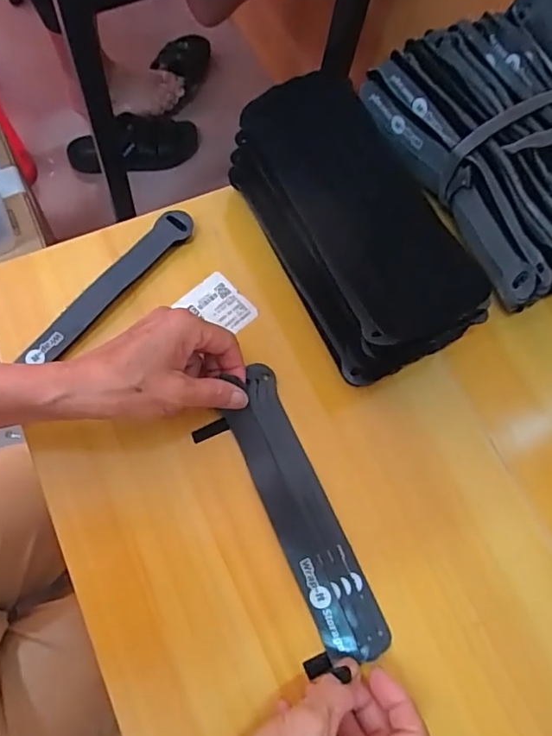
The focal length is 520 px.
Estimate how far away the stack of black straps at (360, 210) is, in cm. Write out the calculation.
Opposite edges: (276, 85), (433, 353)
Real size ≈ 22.5 cm
Size in pixels = √((433 − 276)² + (353 − 85)²) = 311 px
Distance = focal length × real size / size in pixels = 520 × 22.5 / 311 = 37.6 cm
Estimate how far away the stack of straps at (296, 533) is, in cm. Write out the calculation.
Opposite edges: (228, 376), (359, 663)
Real size ≈ 20.9 cm
Size in pixels = √((359 − 228)² + (663 − 376)²) = 315 px
Distance = focal length × real size / size in pixels = 520 × 20.9 / 315 = 34.5 cm
